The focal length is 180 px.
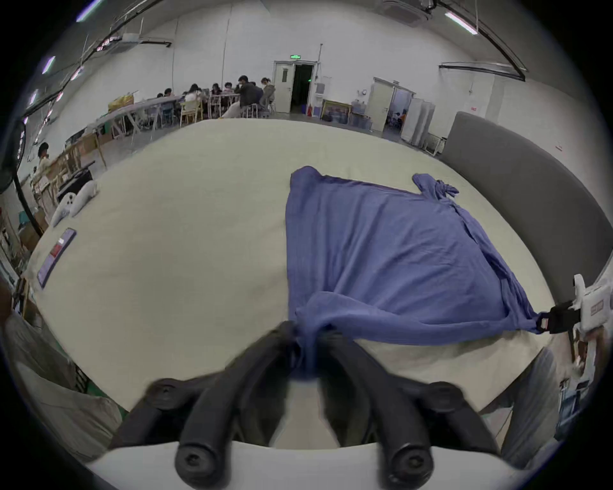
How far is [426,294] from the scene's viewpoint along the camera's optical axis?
212mm

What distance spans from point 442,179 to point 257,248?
0.887m

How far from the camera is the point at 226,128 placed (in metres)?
0.770

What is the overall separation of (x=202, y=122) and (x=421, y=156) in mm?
1573

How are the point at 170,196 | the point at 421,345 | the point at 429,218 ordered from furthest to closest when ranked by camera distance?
the point at 429,218 > the point at 170,196 > the point at 421,345

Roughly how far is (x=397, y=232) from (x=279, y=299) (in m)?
0.234

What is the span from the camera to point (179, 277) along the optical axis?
6.97 inches

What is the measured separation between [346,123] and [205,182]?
21.772ft

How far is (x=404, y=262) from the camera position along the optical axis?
0.247m

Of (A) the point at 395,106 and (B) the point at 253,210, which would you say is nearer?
(B) the point at 253,210

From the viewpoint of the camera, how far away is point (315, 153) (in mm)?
539

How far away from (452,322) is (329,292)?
0.182 meters

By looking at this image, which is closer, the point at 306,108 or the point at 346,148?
the point at 346,148

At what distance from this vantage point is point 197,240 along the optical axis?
0.722 feet

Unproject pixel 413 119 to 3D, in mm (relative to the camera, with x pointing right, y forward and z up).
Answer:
(3876, 4770, 4604)

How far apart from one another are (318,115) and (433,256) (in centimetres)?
702.6

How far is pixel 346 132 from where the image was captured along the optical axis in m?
1.004

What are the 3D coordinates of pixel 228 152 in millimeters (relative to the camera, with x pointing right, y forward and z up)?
(-237, 471, 282)

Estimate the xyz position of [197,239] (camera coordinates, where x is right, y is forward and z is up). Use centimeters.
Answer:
(-15.0, 22.1, 0.9)

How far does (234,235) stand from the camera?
0.777ft

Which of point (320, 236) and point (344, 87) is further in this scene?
point (344, 87)

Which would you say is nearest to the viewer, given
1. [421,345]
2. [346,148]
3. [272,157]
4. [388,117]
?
[421,345]

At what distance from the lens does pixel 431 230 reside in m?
0.321
